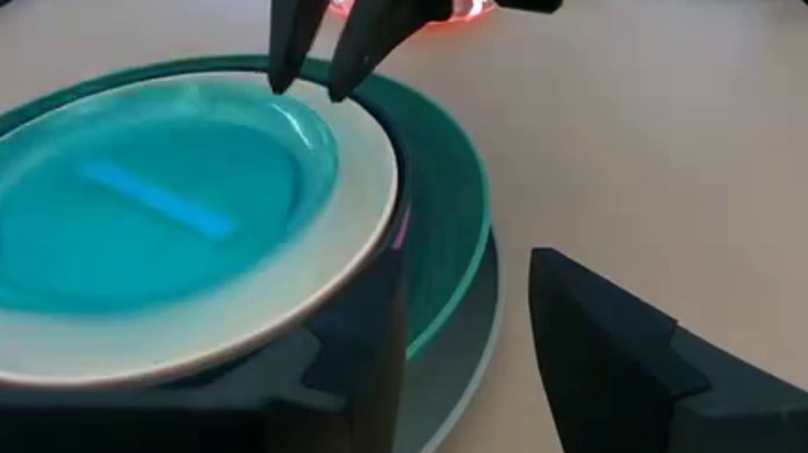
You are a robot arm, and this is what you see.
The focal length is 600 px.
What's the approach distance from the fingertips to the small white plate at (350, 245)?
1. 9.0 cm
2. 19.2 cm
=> 1
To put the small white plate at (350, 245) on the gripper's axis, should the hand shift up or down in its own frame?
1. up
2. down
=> 2
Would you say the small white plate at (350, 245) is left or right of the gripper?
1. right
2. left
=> 2
